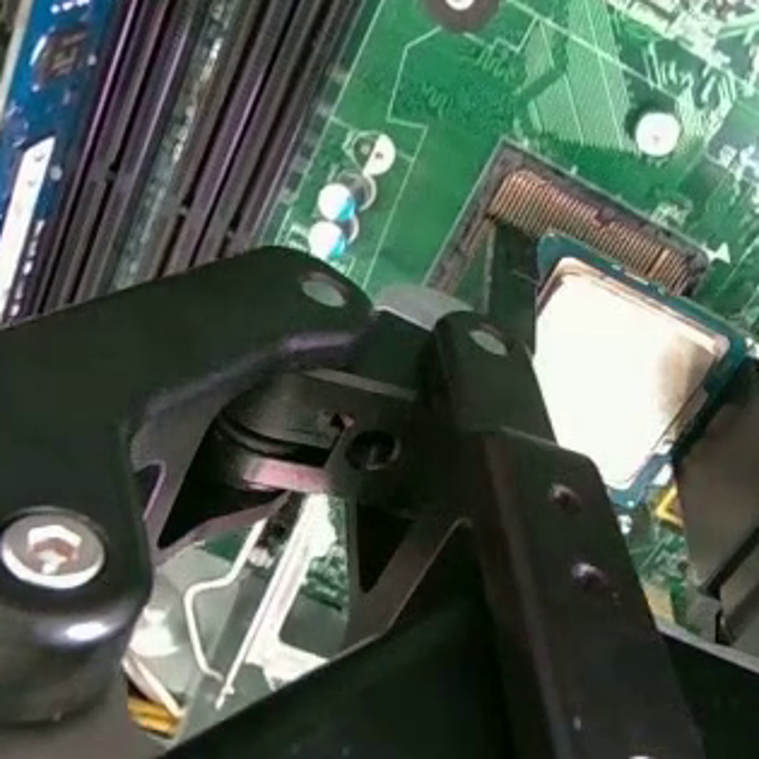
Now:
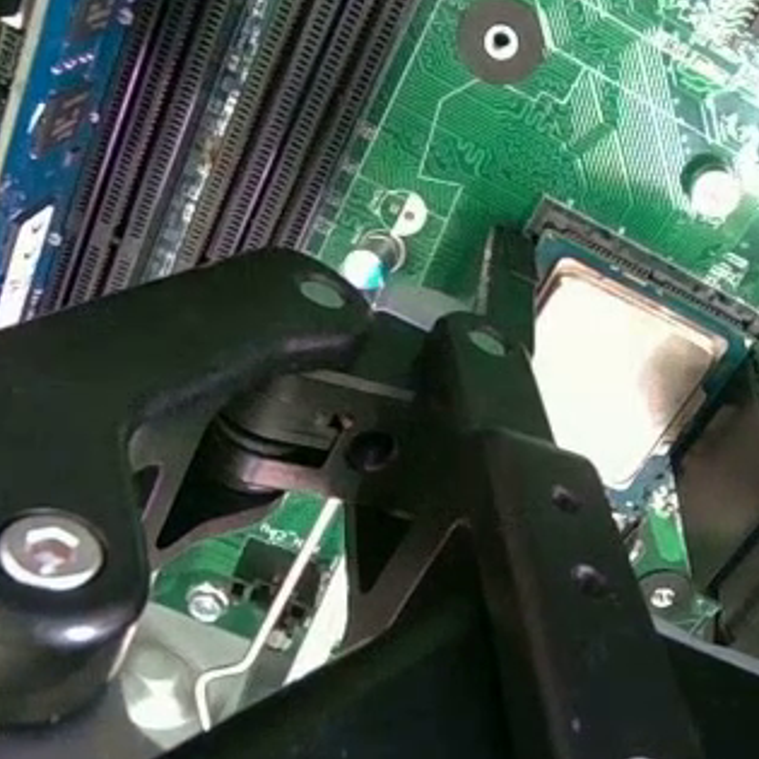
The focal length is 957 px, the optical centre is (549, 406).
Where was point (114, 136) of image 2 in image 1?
[109, 78]
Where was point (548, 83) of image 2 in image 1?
[503, 31]
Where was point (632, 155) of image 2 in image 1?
[581, 98]
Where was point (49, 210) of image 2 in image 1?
[50, 142]
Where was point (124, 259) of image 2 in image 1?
[118, 192]
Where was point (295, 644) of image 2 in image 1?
[273, 563]
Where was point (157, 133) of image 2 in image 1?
[149, 75]
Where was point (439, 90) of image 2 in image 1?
[405, 38]
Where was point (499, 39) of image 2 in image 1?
out of view
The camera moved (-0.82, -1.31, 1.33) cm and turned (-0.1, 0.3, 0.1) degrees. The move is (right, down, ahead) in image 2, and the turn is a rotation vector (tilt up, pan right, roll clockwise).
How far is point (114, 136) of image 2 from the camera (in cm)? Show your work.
Same point in image 1: (109, 78)
Lens distortion: small
With the camera's turn undone = (109, 78) rotated by (0.1, -0.3, -0.1) degrees = (102, 76)
Shift in y = 76 − 136 = -60 px
Pixels from centre = 76 − 406 = -330 px
Depth = (focal length × move down − pixels from centre × move ahead) ÷ shift = (957 × (-1.31) − (-330) × 1.33) ÷ (-60) = (-1253.67 − (-438.9)) ÷ (-60) = -814.77 ÷ (-60) = 13.6 cm
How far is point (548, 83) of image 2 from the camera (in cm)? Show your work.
Same point in image 1: (503, 31)
Lens distortion: small
With the camera's turn undone = (503, 31) rotated by (0.1, -0.3, -0.1) degrees = (497, 29)
Shift in y = 29 − 83 = -54 px
Pixels from centre = 29 − 406 = -377 px
Depth = (focal length × move down − pixels from centre × move ahead) ÷ shift = (957 × (-1.31) − (-377) × 1.33) ÷ (-54) = (-1253.67 − (-501.41)) ÷ (-54) = -752.26 ÷ (-54) = 13.9 cm
